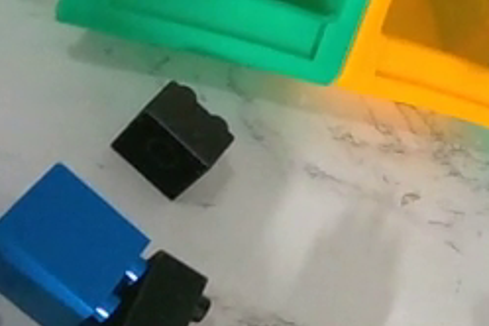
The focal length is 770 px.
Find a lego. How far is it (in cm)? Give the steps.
Location: (59, 250)
Edge pixels: (18, 310), (107, 202)
Apparent size = sqrt((107 - 18)^2 + (310 - 202)^2) = 140 px
True size: about 4.3 cm
Distance = focal length * true size / apparent size = 770 * 4.3 / 140 = 23.6 cm
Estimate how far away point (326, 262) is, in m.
0.33
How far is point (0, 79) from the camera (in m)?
0.27
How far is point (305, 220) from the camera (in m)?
0.33
